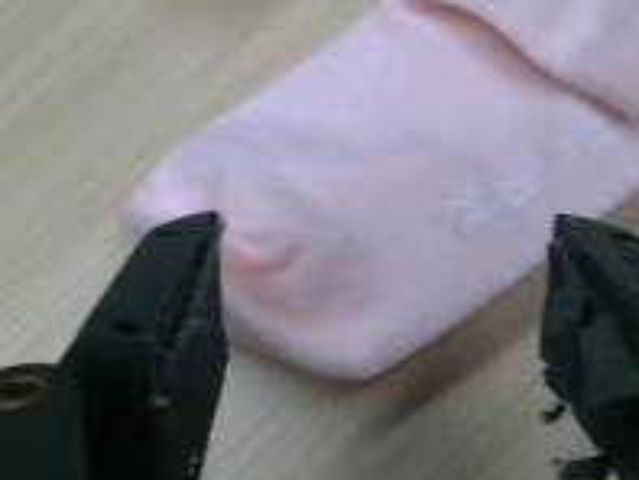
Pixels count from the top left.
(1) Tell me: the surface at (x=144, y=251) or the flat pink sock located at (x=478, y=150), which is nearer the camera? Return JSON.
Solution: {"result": "surface at (x=144, y=251)"}
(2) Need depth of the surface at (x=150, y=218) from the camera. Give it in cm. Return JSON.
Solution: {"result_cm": 15.6}
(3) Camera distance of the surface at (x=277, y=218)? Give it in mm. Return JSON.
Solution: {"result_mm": 147}
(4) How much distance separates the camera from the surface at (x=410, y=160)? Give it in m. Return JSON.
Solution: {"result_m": 0.156}
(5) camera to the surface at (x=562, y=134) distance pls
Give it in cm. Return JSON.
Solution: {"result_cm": 15.2}
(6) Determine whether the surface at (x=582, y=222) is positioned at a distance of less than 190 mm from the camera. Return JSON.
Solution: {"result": true}
